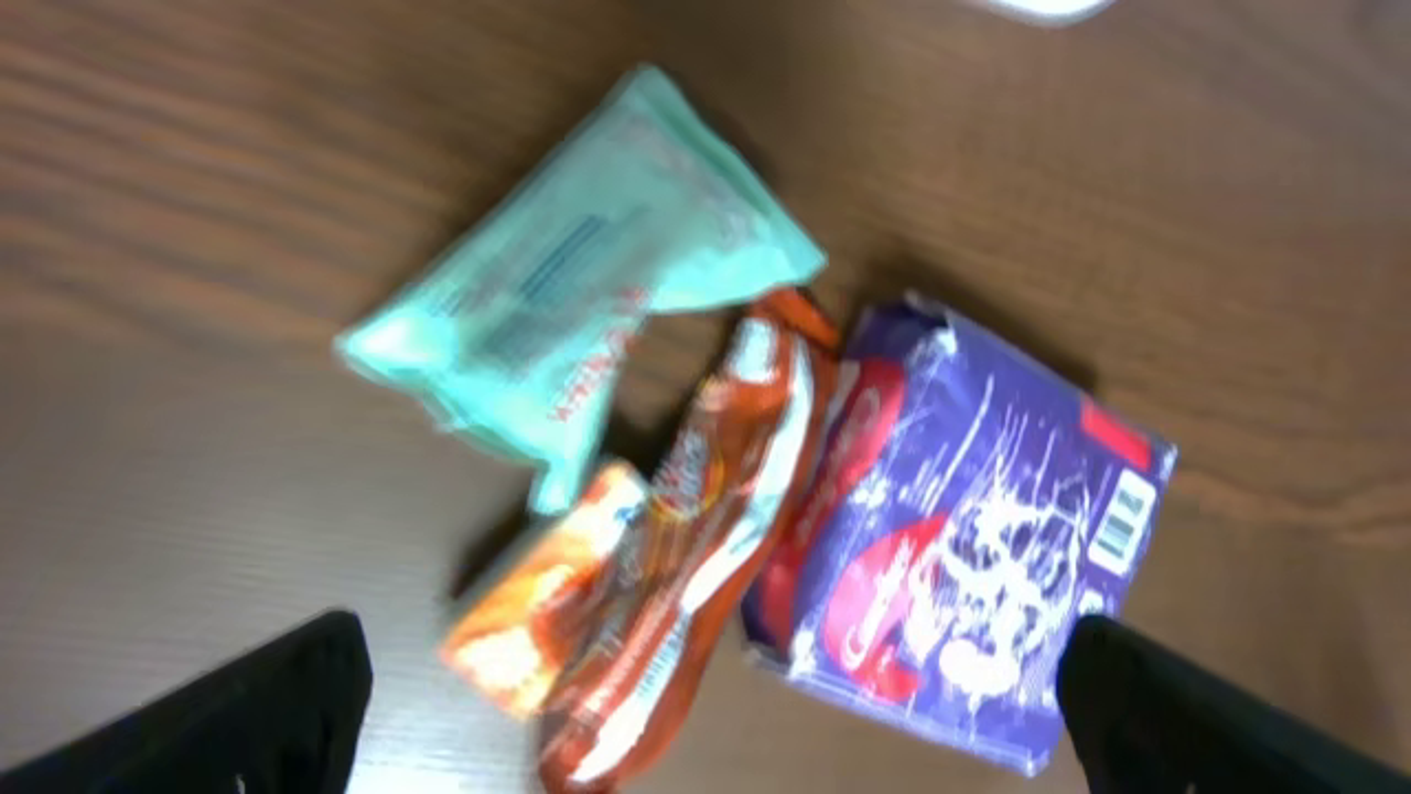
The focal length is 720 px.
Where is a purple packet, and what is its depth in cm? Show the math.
Position in the image: (966, 539)
Edges: (885, 722), (1032, 360)
Size in the image = √((1032 − 885)² + (722 − 360)²) = 391 px
Real size ≈ 12.4 cm
Distance = focal length × real size ÷ size in the image = 720 × 12.4 ÷ 391 = 22.8 cm
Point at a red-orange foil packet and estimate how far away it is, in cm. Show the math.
Position in the image: (702, 537)
Edges: (633, 522), (749, 581)
Size in the image = √((749 − 633)² + (581 − 522)²) = 130 px
Real size ≈ 3.9 cm
Distance = focal length × real size ÷ size in the image = 720 × 3.9 ÷ 130 = 21.6 cm
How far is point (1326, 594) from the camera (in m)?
0.369
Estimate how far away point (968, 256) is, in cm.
28.2
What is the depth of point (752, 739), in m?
0.269
